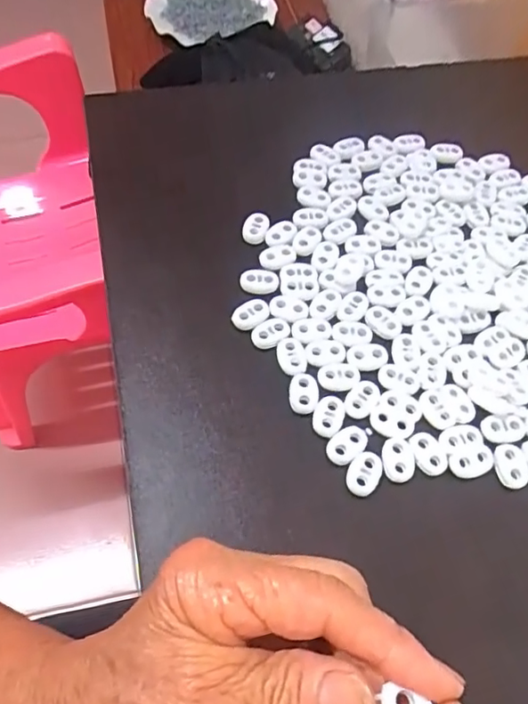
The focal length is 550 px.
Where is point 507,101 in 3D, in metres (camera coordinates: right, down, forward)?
(0.207, -0.213, 0.485)

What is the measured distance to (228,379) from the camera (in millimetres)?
296

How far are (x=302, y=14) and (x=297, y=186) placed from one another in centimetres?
62.0

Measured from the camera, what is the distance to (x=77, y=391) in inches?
44.61

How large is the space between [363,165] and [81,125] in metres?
0.82

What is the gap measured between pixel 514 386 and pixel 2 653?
0.27 meters

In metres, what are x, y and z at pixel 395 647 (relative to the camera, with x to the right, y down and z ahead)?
(0.039, 0.088, 0.160)

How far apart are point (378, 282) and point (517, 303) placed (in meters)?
0.08

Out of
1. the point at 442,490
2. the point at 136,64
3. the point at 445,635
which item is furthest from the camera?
the point at 136,64

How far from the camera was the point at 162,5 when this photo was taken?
0.85 meters

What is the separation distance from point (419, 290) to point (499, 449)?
0.336ft

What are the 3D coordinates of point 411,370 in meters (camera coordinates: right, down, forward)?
(0.080, 0.011, 0.299)

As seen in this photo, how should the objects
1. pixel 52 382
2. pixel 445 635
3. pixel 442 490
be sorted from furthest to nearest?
pixel 52 382 > pixel 442 490 > pixel 445 635

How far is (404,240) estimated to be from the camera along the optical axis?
0.34 meters

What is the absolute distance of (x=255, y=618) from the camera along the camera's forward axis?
0.530 feet

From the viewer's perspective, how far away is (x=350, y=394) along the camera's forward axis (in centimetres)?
28.8

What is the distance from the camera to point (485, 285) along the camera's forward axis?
0.33 meters

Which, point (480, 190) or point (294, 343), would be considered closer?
point (294, 343)

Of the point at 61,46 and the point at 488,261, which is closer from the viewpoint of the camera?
the point at 488,261

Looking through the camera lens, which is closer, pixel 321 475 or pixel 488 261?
pixel 321 475

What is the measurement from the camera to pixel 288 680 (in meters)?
0.16

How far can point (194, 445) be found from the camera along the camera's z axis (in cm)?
27.7
